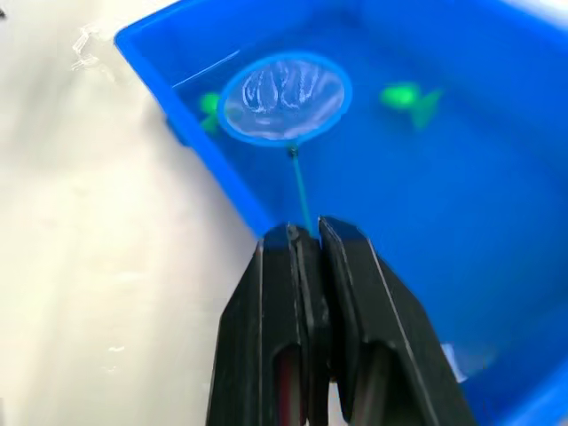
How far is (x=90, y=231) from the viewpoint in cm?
25.0

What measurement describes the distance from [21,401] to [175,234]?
4.89 inches

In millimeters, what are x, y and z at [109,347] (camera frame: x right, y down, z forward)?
(-103, 80, 202)

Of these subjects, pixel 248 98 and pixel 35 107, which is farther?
pixel 35 107

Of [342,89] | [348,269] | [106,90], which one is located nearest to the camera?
[348,269]

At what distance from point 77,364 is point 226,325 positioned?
0.190 metres

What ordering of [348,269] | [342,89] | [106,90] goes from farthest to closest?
[106,90]
[342,89]
[348,269]

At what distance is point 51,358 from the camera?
0.665 feet

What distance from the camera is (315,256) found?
0.243 feet

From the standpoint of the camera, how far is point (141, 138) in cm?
29.3

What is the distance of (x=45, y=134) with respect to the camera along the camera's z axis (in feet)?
1.044

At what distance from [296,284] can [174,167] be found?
8.98 inches

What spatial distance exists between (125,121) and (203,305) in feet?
0.642

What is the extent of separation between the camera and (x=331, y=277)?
69 millimetres

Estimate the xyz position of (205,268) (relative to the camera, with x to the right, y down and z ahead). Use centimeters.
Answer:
(-5.0, 3.7, 22.1)

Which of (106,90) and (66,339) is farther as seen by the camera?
(106,90)

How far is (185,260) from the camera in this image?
22.6 centimetres

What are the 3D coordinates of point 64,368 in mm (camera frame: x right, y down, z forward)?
(-128, 92, 199)

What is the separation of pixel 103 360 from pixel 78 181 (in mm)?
150

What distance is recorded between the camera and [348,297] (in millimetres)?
61

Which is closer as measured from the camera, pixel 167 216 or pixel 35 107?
pixel 167 216

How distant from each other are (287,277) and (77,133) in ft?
1.056

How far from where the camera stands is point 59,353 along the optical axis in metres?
0.204
